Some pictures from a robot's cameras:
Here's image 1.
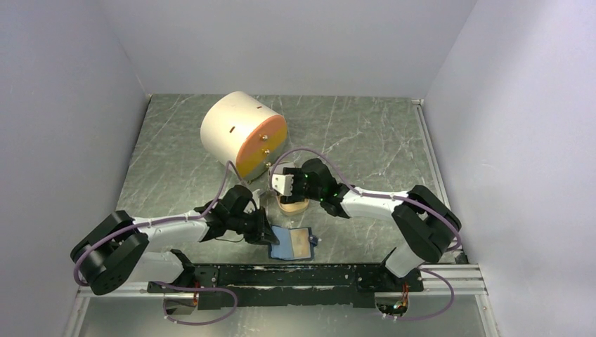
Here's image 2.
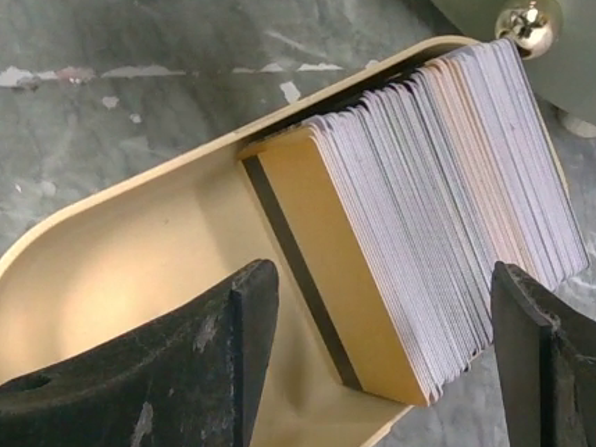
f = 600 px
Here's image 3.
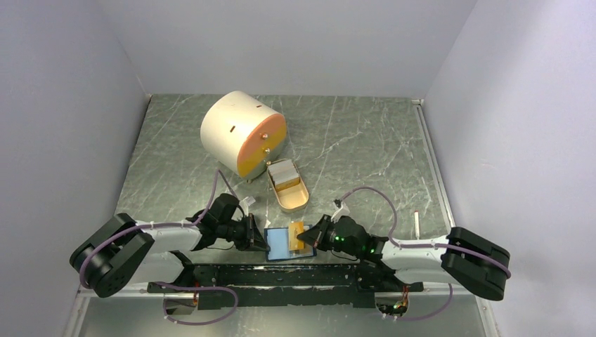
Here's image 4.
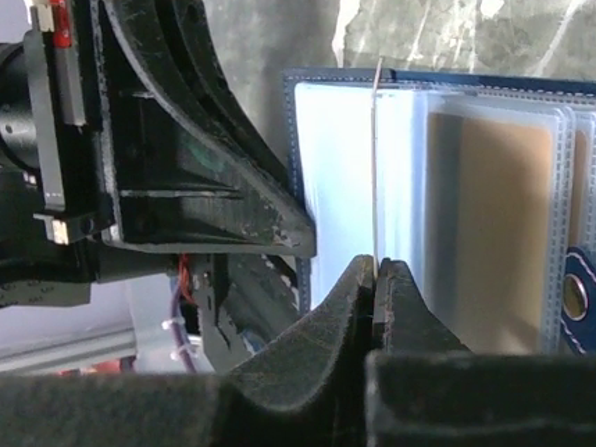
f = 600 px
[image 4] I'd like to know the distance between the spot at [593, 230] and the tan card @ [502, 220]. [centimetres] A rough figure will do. ~3 centimetres.
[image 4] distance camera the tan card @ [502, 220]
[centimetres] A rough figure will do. ~15 centimetres.
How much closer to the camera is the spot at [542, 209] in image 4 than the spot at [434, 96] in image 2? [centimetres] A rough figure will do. 4 centimetres.
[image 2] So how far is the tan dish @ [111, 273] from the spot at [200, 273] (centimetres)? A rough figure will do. ~3 centimetres.
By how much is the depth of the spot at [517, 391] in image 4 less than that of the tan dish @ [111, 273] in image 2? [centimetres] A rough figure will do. 16 centimetres.
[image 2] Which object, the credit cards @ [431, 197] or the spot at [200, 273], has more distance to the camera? The spot at [200, 273].
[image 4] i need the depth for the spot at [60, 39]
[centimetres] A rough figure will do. ~23 centimetres.
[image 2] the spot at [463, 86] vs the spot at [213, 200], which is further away The spot at [213, 200].
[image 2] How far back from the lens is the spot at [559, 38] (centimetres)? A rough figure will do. ~20 centimetres.
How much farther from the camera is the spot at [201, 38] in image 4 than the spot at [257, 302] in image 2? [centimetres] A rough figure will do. 13 centimetres.
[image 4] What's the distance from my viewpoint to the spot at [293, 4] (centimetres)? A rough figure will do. ~27 centimetres.
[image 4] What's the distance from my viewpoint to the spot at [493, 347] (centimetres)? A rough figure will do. ~16 centimetres.
